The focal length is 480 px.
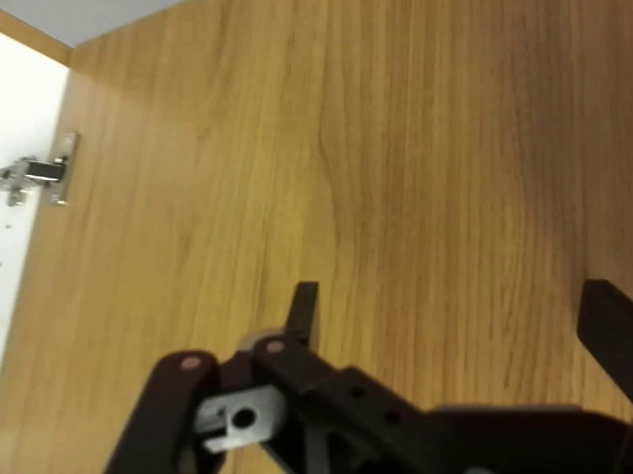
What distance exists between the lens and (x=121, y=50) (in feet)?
1.397

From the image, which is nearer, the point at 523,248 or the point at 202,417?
the point at 202,417

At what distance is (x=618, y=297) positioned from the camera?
0.134 meters

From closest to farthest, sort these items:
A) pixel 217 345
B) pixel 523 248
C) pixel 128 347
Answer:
1. pixel 523 248
2. pixel 217 345
3. pixel 128 347

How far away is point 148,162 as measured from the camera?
1.209 ft

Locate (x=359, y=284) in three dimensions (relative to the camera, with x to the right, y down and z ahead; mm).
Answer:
(22, 25, 250)

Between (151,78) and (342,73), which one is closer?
(342,73)

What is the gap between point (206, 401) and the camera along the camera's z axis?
0.105m

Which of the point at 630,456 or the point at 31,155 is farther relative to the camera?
the point at 31,155

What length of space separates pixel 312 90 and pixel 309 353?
221 millimetres

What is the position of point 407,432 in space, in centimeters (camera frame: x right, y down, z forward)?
(1.5, 3.3, 8.0)

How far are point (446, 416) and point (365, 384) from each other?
0.054 feet

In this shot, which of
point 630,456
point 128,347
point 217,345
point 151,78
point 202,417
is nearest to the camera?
point 630,456

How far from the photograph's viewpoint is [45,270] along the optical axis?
1.338 feet

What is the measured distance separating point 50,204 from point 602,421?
1.450ft

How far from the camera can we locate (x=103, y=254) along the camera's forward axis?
37.2cm

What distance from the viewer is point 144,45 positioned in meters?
0.410

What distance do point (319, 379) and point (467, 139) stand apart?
0.176 m

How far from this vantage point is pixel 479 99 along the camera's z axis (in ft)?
0.788

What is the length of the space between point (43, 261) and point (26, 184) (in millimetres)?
76

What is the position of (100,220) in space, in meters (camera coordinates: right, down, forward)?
(-0.164, -0.013, 0.384)

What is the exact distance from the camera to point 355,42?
0.959ft

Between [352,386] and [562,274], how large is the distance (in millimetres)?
146
